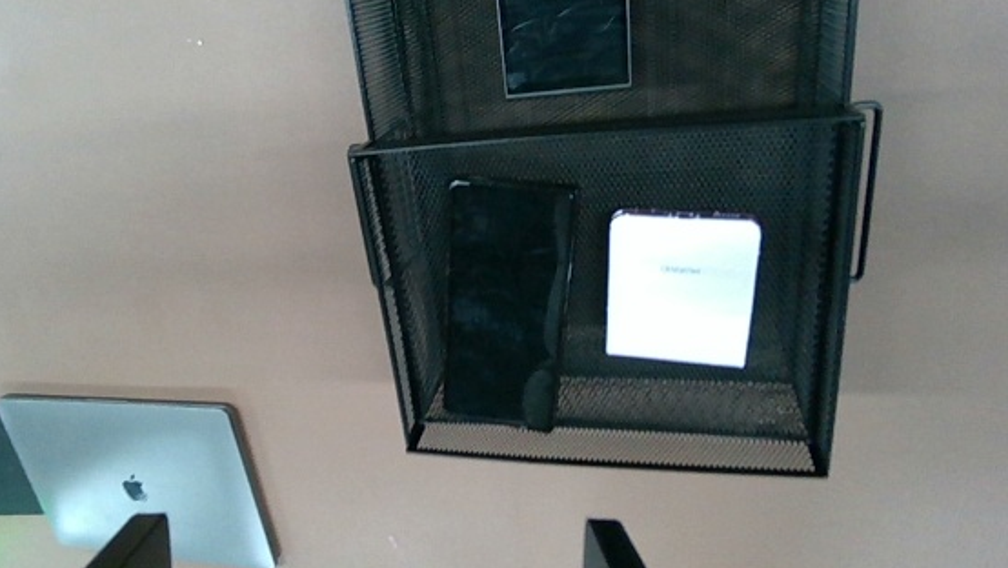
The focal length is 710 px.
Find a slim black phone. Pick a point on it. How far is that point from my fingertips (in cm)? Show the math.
Where the fingertips would meet: at (383, 536), depth ≈ 16.4 cm
Slim black phone: at (512, 235), depth ≈ 39.5 cm
Ahead = object depth - fingertip depth = 39.5 - 16.4 = 23.1 cm
Right of the fingertips ≈ 5.7 cm
Down from the fingertips ≈ -8.4 cm
Straight-line distance = √(ahead² + right² + down²) = √(23.1² + 5.7² + (-8.4)²) = 25.2 cm
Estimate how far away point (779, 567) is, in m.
0.59
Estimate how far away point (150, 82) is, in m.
0.57
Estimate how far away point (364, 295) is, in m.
0.60
